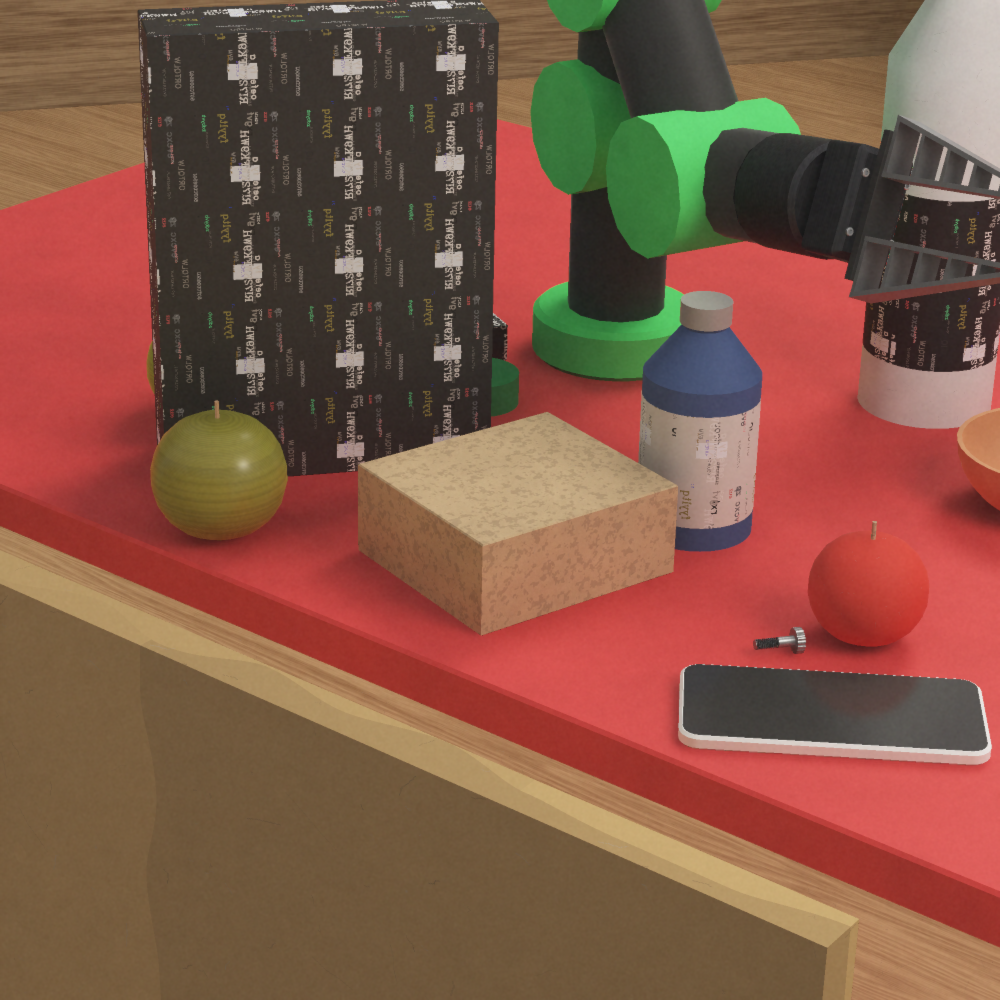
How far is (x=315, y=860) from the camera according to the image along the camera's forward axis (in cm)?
92.6

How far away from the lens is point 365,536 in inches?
55.69

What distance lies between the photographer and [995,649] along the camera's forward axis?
4.383 feet

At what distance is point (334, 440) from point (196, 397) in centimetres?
9.1

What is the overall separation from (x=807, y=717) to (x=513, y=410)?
1.394 ft

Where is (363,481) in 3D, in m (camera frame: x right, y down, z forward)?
(-0.078, -0.011, 1.401)

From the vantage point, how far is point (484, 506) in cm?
135.5

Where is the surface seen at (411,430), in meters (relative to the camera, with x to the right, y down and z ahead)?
(-0.055, -0.043, 1.518)

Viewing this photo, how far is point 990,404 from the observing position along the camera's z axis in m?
1.623

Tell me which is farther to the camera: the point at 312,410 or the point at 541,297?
the point at 541,297

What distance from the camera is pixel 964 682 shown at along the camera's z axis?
1.286 meters

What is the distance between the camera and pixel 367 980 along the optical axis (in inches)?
36.67

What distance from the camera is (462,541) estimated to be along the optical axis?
1328 mm

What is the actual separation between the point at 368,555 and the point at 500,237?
552mm

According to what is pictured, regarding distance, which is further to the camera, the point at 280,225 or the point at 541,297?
the point at 541,297

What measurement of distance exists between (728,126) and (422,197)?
19.3 centimetres

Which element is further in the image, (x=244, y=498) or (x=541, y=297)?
(x=541, y=297)
